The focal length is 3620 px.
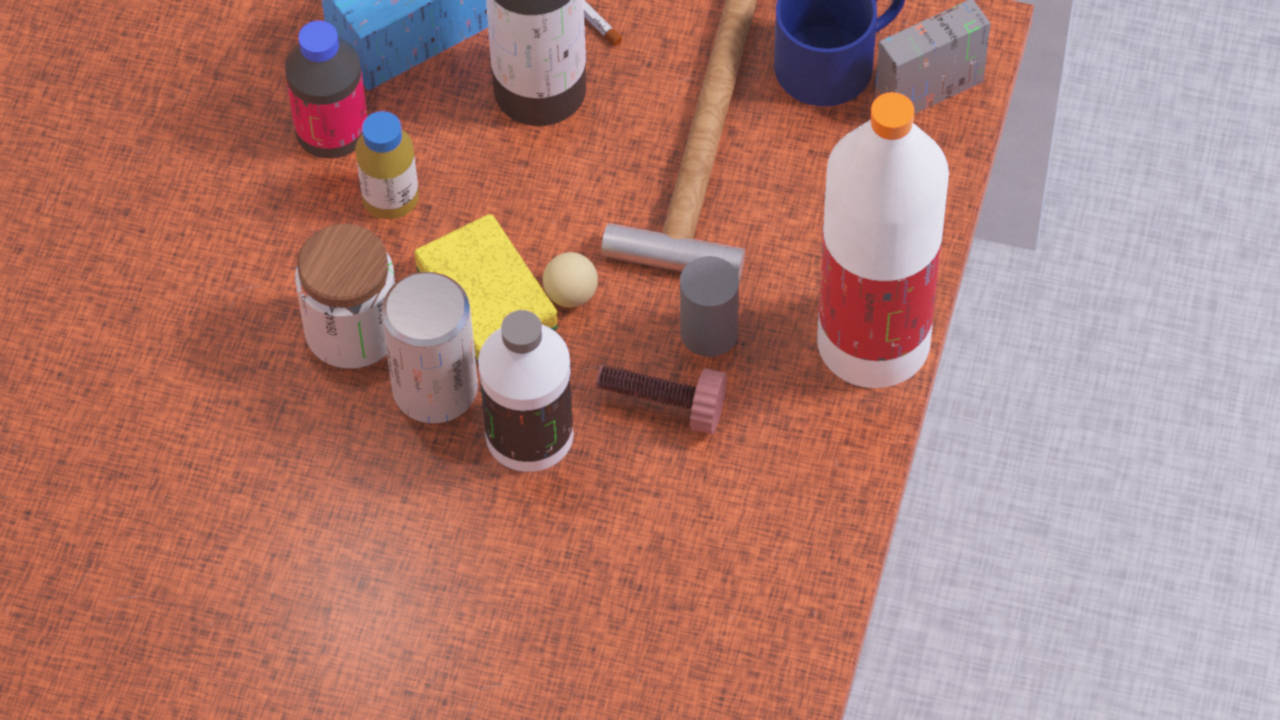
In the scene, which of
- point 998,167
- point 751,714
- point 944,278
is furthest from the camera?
point 998,167

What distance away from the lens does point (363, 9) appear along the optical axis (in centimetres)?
290.6

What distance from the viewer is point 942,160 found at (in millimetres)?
2621

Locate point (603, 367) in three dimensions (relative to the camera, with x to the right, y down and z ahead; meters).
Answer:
(-0.028, 0.006, 2.781)

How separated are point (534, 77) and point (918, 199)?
410 millimetres

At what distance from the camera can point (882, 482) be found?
9.052 feet

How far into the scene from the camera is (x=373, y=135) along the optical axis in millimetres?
2814

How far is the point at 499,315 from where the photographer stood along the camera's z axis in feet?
9.218

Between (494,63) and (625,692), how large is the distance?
0.542m

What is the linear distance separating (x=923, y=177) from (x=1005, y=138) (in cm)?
100.7

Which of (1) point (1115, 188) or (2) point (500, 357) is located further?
(1) point (1115, 188)

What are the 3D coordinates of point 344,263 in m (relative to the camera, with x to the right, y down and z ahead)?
(-0.224, -0.073, 2.745)

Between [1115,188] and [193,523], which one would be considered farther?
[1115,188]

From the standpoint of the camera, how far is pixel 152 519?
275.0cm

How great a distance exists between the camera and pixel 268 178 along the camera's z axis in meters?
2.910

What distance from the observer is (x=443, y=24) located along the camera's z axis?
294.3 cm

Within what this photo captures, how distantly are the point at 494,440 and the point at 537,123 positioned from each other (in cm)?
31.2
